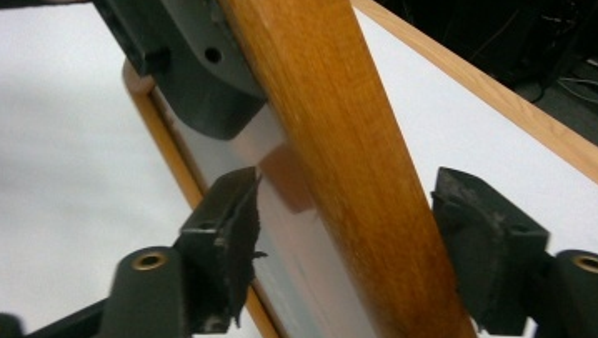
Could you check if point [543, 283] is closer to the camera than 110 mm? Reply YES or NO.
YES
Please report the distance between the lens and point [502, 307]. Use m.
0.07 m
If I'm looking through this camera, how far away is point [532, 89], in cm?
164 cm
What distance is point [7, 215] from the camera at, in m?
0.25 m
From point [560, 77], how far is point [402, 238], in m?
2.14 m
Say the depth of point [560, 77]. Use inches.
69 in
